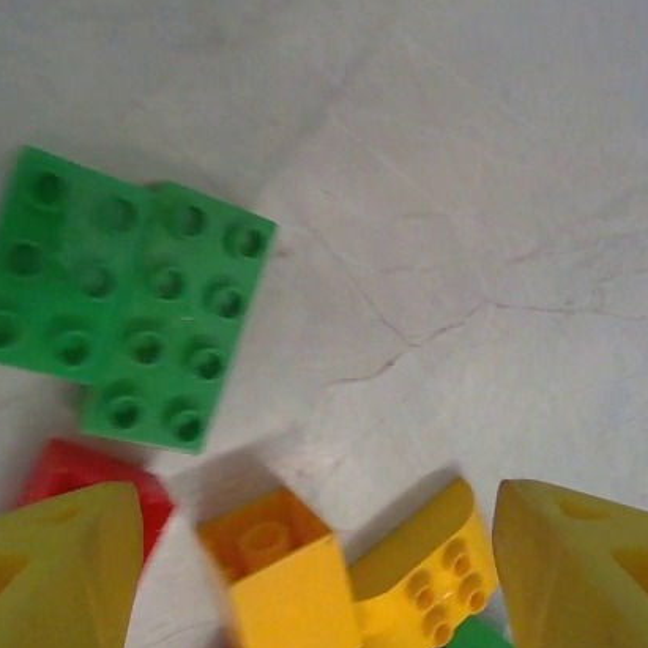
Which vertical direction in the frame gets the yellow brick located at <426, 577> over to the green brick located at <202, 254>?
A: down
B: up
B
Taking the green brick located at <202, 254> as the fixed target, in which direction, right or left, must the yellow brick located at <426, 577> travel within the frame?
A: left
B: right
A
Is the green brick located at <202, 254> skinnier than 1 cm?
A: Yes
B: No
B
